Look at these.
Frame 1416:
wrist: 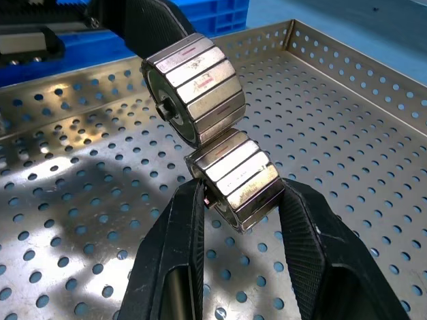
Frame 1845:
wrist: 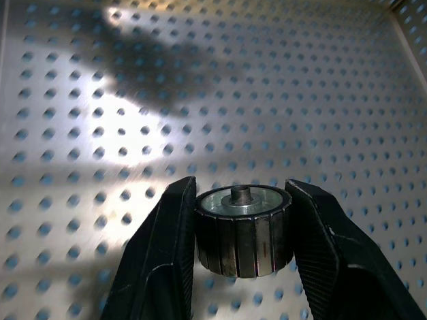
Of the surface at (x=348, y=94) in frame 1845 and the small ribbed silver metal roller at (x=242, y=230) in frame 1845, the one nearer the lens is the small ribbed silver metal roller at (x=242, y=230) in frame 1845.
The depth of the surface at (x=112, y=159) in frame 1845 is 17 centimetres.
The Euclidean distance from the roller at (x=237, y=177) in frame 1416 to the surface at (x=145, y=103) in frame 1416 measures 18 centimetres.
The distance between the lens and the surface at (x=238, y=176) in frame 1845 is 19 centimetres.
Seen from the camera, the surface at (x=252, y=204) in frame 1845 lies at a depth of 8 centimetres.
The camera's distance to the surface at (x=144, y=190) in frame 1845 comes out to 17 centimetres.
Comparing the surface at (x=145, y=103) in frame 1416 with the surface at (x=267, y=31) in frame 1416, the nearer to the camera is the surface at (x=145, y=103) in frame 1416.
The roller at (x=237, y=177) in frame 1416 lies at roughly 9 centimetres from the camera.
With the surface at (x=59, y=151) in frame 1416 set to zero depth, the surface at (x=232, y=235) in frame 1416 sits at -3 centimetres.
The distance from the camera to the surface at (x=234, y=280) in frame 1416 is 15 centimetres.
